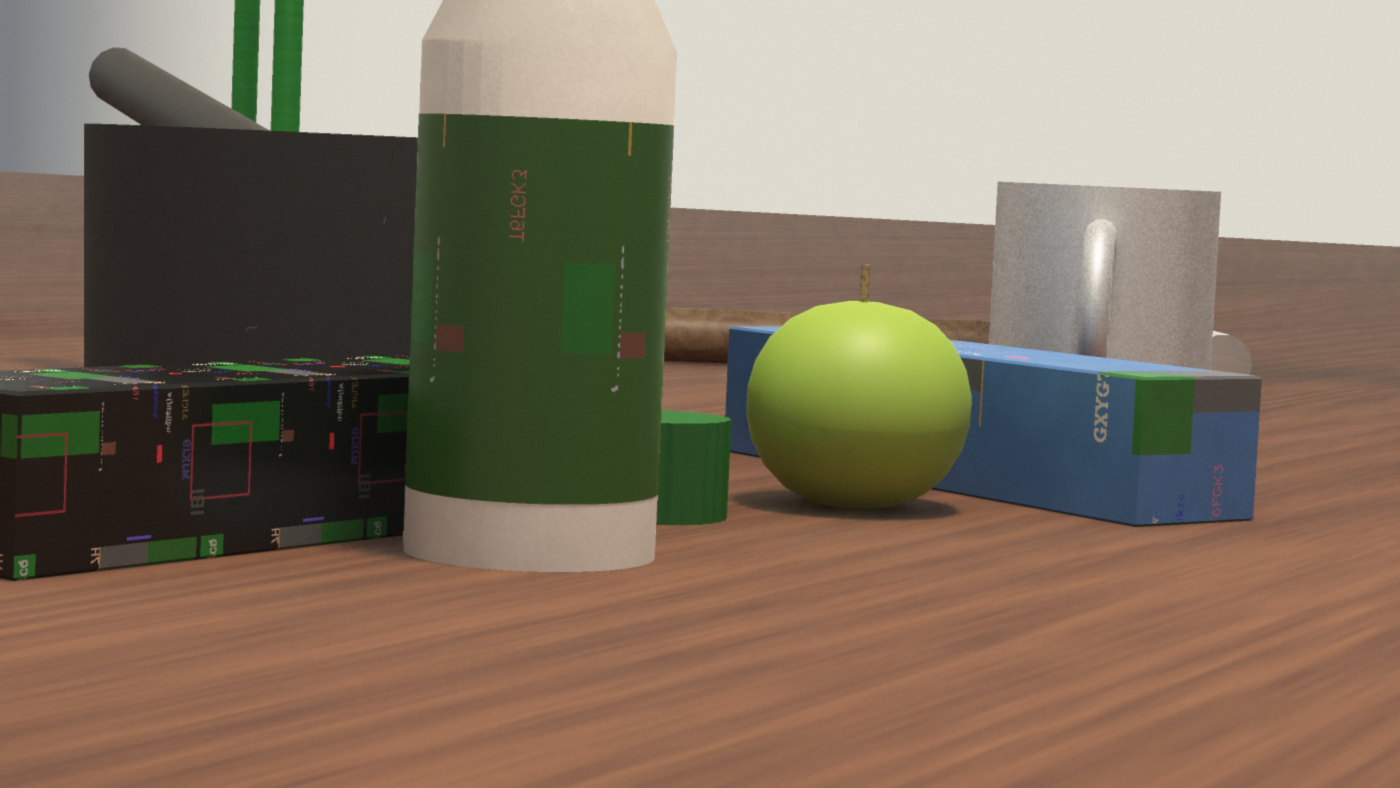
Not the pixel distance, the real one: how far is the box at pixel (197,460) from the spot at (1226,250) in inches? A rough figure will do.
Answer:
roughly 149 inches
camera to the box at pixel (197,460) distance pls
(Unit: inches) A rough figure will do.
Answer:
roughly 24 inches
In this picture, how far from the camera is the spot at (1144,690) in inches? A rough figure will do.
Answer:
roughly 20 inches
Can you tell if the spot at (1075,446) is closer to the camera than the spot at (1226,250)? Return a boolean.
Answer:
true
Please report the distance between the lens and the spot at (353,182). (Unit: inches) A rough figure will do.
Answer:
roughly 30 inches
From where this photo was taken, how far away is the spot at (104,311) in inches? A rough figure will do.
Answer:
roughly 31 inches
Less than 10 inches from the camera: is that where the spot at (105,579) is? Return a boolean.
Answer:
false
